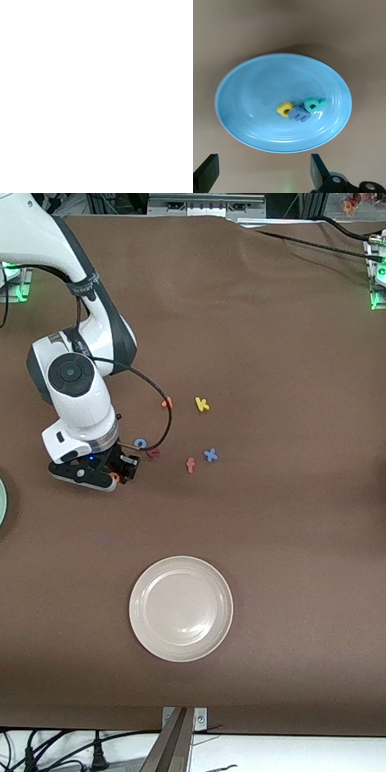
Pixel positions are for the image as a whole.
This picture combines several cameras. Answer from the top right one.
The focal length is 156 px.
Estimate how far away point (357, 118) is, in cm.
26.6
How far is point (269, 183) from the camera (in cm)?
43.9
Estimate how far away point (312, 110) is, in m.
0.242
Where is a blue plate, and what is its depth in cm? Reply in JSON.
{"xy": [246, 88], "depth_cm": 22.4}
